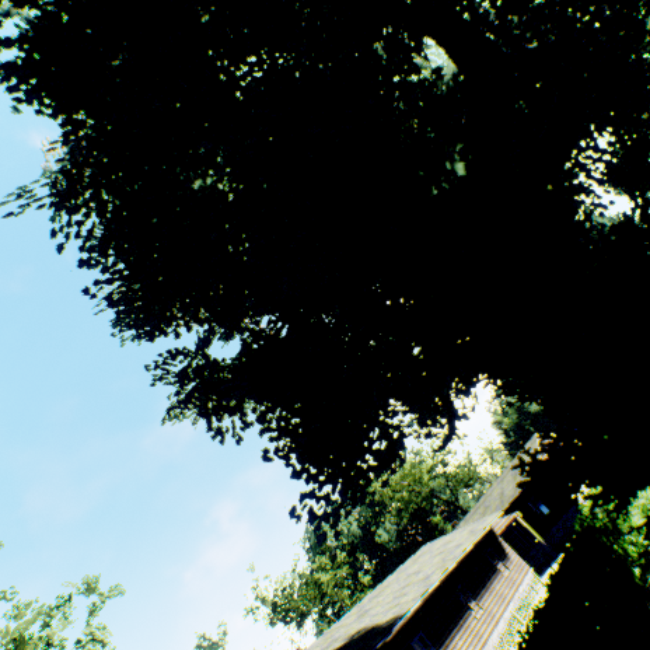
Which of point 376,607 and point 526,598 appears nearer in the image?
point 376,607

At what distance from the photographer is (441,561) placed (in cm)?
2608

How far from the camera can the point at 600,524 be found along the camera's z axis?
15.7 metres

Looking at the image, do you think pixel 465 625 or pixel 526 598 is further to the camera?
pixel 526 598

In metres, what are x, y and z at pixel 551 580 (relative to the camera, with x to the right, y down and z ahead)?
(6.02, 6.72, 12.11)

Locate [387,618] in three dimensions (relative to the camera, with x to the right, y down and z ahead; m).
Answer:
(2.84, 13.06, 20.85)

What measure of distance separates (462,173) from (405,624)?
20281mm

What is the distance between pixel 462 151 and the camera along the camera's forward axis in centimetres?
1520

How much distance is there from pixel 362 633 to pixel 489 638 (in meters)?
7.33

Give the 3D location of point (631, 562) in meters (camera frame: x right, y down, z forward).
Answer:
(9.43, 7.24, 13.91)

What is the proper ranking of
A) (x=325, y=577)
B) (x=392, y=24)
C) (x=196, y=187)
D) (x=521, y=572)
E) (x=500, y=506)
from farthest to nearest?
(x=325, y=577), (x=500, y=506), (x=521, y=572), (x=196, y=187), (x=392, y=24)

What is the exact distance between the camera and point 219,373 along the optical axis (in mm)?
20947

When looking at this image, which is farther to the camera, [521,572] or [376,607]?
[521,572]

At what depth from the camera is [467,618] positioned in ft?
77.2

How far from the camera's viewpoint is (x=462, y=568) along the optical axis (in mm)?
26524

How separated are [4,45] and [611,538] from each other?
865 inches

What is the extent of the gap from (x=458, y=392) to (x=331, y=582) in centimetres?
6134

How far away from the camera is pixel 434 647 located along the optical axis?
21.1 meters

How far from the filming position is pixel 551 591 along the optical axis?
487 inches

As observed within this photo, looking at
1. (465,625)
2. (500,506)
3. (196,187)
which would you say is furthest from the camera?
(500,506)

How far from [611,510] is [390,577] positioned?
2115 cm

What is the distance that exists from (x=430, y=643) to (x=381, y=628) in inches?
124

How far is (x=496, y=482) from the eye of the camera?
4360cm
